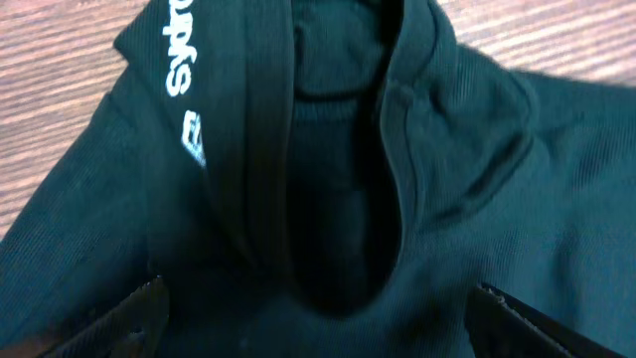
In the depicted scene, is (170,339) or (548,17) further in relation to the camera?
(548,17)

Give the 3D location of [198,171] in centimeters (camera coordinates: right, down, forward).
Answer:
(-3.7, -0.2, 9.9)

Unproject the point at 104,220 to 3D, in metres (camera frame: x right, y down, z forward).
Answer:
(-0.070, 0.013, 0.104)

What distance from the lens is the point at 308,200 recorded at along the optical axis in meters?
0.111

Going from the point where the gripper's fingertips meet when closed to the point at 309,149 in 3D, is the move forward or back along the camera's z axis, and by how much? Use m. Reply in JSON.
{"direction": "forward", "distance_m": 0.020}

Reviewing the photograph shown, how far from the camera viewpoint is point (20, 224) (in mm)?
99

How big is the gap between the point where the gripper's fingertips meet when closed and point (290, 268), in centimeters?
1.3

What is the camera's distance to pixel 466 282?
0.366ft

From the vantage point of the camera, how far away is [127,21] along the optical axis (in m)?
0.121

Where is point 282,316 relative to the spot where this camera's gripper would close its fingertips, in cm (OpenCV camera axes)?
(-1.1, 1.2, 1.1)

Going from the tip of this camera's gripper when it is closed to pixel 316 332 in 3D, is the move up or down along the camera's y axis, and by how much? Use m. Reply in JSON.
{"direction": "down", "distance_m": 0.018}

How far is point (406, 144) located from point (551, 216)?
0.203 feet

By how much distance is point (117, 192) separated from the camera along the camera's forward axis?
105 millimetres

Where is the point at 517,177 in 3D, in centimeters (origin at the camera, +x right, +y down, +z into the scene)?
(6.7, -0.1, 10.9)

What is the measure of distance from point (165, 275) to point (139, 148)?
0.041 metres

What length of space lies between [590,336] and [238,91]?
0.155 meters

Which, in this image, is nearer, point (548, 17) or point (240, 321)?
point (240, 321)

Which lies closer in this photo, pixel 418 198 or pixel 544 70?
pixel 418 198

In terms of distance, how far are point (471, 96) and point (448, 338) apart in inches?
3.29

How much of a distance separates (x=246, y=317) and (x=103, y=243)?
0.053 metres

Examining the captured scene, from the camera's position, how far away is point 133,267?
0.350 feet

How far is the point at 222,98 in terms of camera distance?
0.091 metres

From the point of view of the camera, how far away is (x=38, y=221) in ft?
0.327

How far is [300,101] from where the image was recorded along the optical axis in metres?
0.115

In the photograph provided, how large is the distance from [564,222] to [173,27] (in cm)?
14.9
